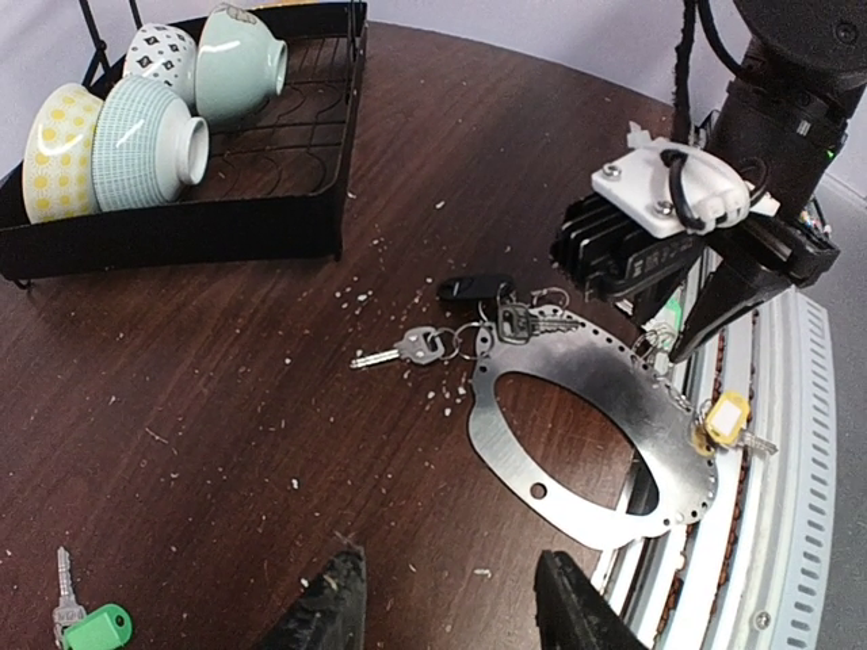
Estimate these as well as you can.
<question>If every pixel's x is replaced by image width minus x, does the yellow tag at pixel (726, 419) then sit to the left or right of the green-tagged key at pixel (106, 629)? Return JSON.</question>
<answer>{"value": "left"}</answer>
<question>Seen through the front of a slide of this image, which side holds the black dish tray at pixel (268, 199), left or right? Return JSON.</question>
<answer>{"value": "left"}</answer>
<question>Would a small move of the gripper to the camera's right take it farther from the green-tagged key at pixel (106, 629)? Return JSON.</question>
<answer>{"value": "yes"}</answer>
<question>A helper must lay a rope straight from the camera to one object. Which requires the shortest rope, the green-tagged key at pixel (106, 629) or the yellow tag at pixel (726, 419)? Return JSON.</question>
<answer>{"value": "the green-tagged key"}</answer>
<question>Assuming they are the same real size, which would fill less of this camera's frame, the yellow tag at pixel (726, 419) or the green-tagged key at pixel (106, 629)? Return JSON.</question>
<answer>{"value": "the yellow tag"}</answer>
